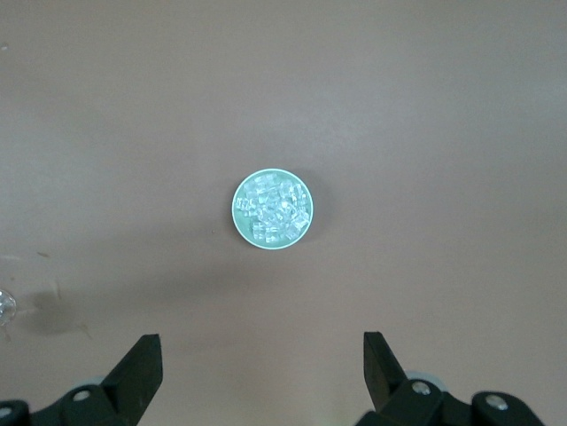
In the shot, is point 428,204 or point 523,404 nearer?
point 523,404

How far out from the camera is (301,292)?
644 mm

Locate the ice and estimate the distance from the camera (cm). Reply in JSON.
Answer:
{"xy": [274, 207], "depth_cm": 58.4}

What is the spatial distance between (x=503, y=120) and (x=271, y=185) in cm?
43.9

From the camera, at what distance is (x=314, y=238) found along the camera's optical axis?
63.2 centimetres

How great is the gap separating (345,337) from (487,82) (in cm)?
53.5

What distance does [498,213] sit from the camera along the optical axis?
25.14 inches

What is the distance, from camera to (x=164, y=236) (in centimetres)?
62.2

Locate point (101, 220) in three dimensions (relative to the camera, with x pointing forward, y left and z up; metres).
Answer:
(0.614, 0.332, -0.011)

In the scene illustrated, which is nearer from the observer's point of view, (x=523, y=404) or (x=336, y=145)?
(x=523, y=404)

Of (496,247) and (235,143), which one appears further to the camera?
(496,247)

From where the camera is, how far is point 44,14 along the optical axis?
56.8cm

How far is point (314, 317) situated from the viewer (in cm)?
65.2

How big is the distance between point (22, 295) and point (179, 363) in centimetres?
31.3

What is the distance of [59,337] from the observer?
63.9cm

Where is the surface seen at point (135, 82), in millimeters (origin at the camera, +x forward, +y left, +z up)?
(586, 258, 228)

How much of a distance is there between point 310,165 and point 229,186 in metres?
0.149

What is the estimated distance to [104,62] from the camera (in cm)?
58.0
